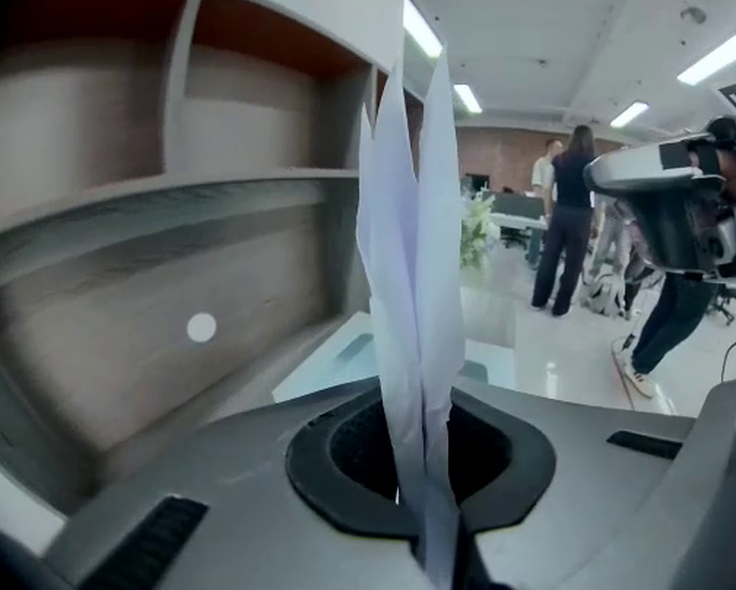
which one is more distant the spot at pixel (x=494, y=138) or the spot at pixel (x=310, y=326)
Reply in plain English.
From the camera's viewpoint, the farther of the spot at pixel (x=494, y=138) and the spot at pixel (x=310, y=326) is the spot at pixel (x=494, y=138).

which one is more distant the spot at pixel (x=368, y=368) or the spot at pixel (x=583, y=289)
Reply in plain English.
From the camera's viewpoint, the farther of the spot at pixel (x=368, y=368) and the spot at pixel (x=583, y=289) is the spot at pixel (x=583, y=289).

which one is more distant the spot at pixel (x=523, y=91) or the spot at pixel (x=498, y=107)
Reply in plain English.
From the camera's viewpoint, the farther of the spot at pixel (x=523, y=91) and the spot at pixel (x=498, y=107) is the spot at pixel (x=498, y=107).

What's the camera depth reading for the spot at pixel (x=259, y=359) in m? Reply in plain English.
The range from the camera to the spot at pixel (x=259, y=359) is 0.43 m.

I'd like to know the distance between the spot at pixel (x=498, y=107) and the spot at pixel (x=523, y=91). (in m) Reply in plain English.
The estimated distance from the spot at pixel (x=523, y=91) to the spot at pixel (x=498, y=107) is 0.90 m.

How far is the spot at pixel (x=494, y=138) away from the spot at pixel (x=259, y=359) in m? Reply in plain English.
Taking depth into account, the spot at pixel (x=494, y=138) and the spot at pixel (x=259, y=359) are 5.45 m apart.

